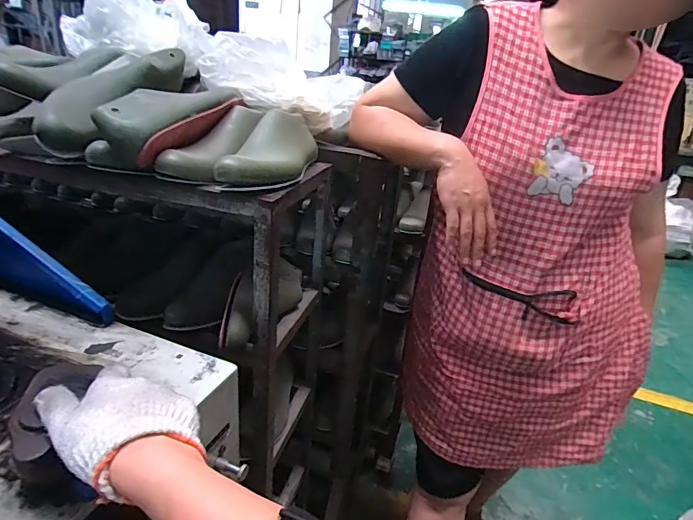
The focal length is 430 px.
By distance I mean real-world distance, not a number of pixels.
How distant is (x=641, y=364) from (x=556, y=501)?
2.632 feet

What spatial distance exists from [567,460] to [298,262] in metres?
0.70

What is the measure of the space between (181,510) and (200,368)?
0.30 m

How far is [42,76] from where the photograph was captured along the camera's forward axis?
64.0 cm

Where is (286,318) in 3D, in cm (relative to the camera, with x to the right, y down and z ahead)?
(-10.7, 10.3, 76.4)

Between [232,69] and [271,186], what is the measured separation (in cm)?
28.9

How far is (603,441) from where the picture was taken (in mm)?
906

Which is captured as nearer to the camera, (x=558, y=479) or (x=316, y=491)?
(x=316, y=491)

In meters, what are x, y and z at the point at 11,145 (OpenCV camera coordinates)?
(-0.495, -0.170, 0.638)

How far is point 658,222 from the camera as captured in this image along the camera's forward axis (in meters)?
0.84

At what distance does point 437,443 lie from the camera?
0.91m

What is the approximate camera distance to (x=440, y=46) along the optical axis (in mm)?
741

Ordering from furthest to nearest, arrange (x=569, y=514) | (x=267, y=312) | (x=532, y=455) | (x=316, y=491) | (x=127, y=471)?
(x=569, y=514), (x=316, y=491), (x=532, y=455), (x=267, y=312), (x=127, y=471)

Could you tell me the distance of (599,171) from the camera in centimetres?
67.9

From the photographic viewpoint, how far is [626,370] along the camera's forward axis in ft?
2.84

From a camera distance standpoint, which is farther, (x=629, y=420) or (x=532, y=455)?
(x=629, y=420)

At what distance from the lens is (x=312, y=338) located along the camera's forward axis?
939 millimetres

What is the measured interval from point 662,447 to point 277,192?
6.332 feet

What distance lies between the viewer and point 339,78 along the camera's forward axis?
86.9 centimetres

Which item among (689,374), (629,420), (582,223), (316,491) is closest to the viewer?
(582,223)

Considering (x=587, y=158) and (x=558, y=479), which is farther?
(x=558, y=479)

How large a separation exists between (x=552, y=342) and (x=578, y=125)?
36.2cm

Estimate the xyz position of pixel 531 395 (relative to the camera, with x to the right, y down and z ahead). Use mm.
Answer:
(349, 255, 813)
